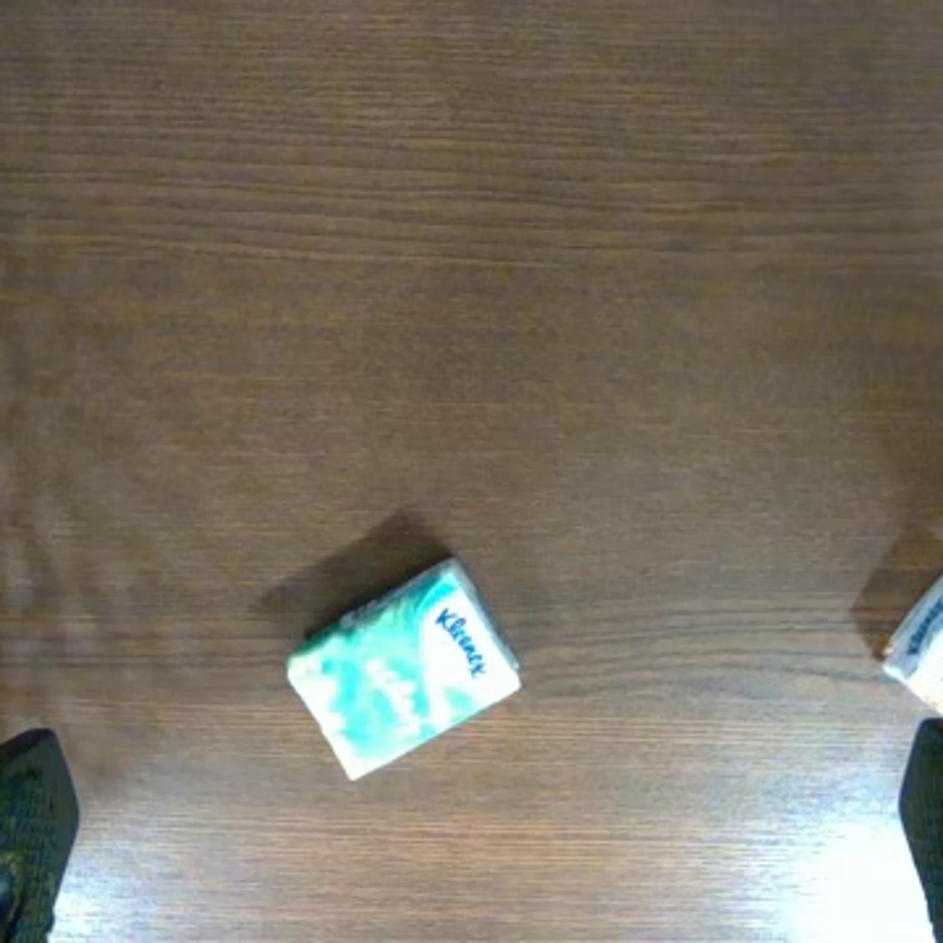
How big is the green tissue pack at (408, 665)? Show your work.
True size ≈ 7.4 cm
Opposite edges: (314, 719), (487, 621)
Size in pixels = sqrt((487 - 314)^2 + (719 - 621)^2) = 199 px
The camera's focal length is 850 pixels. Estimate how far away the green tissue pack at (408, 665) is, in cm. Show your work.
Depth = focal length * true size / size in pixels = 850 * 7.4 / 199 = 31.6 cm
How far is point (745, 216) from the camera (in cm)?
31.8
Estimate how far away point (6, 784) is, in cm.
8.3
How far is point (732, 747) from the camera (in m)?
0.345
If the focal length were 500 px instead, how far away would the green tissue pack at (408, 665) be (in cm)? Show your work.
Depth = focal length * true size / size in pixels = 500 * 7.4 / 199 = 18.6 cm
